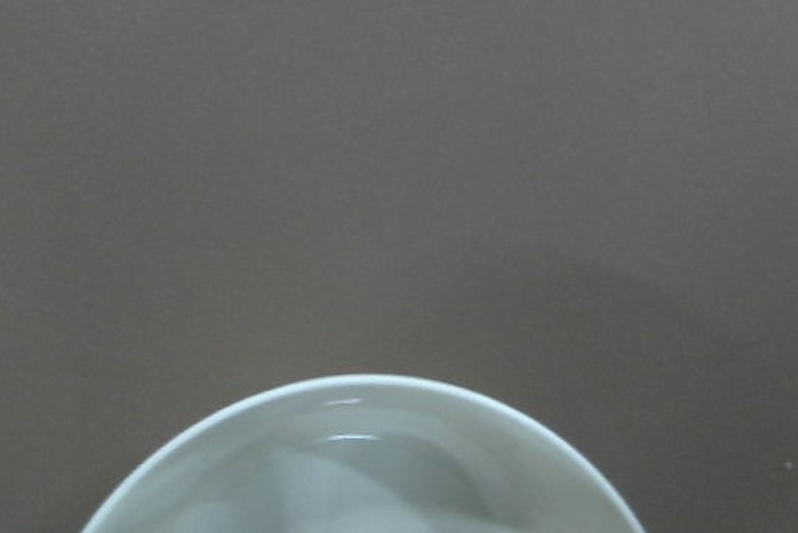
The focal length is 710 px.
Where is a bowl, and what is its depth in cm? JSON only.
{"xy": [318, 491], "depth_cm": 16.7}
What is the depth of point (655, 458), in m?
0.180
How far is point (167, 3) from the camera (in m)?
0.179
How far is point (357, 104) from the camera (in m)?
0.181
